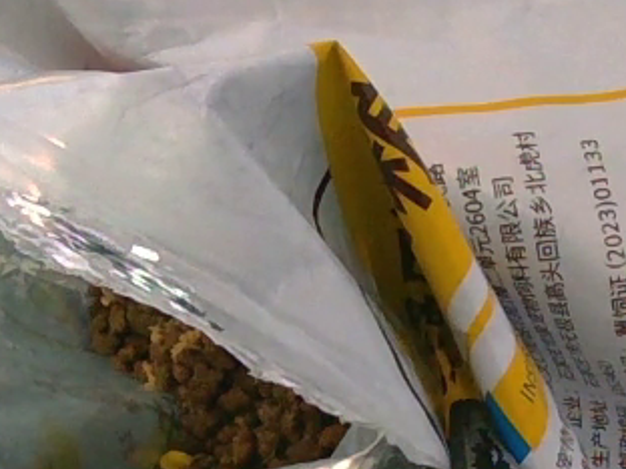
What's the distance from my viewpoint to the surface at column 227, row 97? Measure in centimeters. 10.8 centimeters
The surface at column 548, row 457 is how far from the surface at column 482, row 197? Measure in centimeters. 4.1 centimeters
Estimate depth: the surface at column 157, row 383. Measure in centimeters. 26.7 centimeters
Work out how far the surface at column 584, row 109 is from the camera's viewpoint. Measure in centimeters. 13.6 centimeters
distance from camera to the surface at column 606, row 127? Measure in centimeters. 13.4 centimeters
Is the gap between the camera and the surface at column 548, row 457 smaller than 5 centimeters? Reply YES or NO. NO
